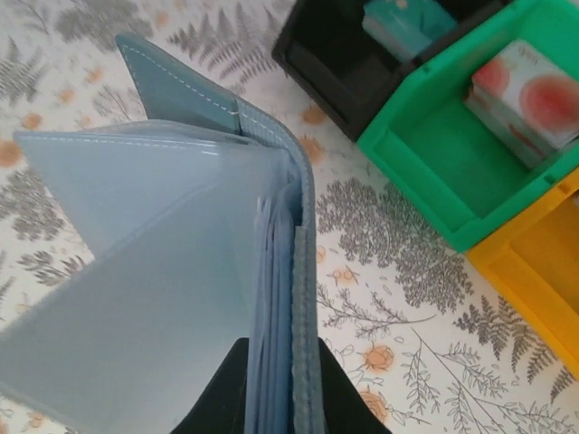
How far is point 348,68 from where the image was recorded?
1.257ft

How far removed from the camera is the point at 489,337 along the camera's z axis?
11.73 inches

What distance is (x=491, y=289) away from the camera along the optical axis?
12.19 inches

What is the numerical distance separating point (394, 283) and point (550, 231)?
13.5 cm

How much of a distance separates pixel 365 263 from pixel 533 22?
0.237m

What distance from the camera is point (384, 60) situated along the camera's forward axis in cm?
38.4

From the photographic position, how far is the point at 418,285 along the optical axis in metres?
0.313

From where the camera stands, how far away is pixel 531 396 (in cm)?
28.4

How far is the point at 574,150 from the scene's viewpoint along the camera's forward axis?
262 millimetres

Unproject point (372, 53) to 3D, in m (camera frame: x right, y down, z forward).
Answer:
(0.081, -0.161, 0.387)

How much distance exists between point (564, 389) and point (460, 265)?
11.0 centimetres

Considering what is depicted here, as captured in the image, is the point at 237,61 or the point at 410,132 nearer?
the point at 410,132

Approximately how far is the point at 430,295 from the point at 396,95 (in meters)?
0.157

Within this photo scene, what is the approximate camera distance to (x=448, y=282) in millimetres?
313

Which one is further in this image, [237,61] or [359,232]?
[237,61]

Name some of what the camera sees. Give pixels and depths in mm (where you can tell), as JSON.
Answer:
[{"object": "blue card holder", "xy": [163, 244]}, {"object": "teal card", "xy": [408, 23], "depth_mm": 369}, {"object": "black bin", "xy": [326, 54]}, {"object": "green bin", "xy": [471, 172], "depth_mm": 341}]

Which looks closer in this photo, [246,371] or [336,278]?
[246,371]

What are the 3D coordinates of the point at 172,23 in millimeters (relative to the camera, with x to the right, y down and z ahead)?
(-127, -210, 417)
